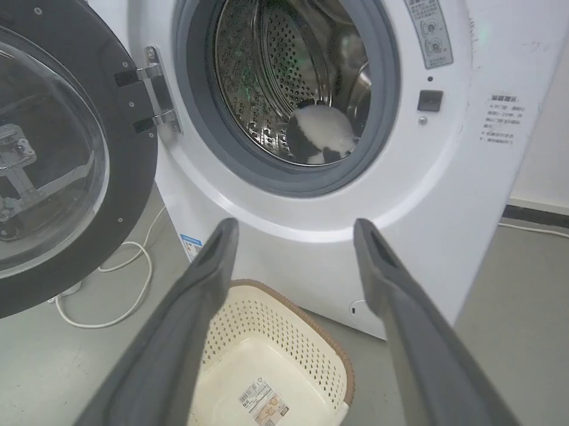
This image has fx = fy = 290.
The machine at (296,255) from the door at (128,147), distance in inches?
13.2
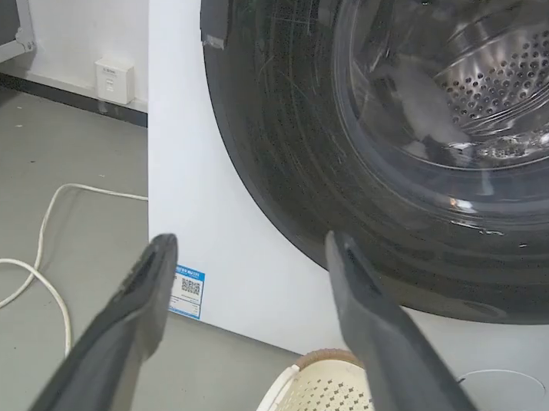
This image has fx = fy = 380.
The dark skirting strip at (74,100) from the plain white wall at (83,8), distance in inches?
10.7
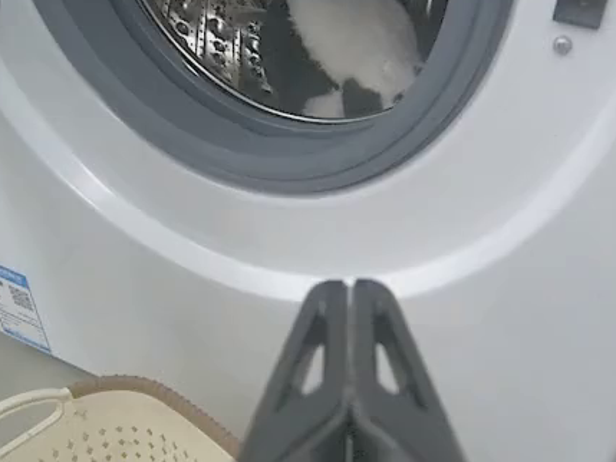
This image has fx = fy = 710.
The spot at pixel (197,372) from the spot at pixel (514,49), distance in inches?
15.9
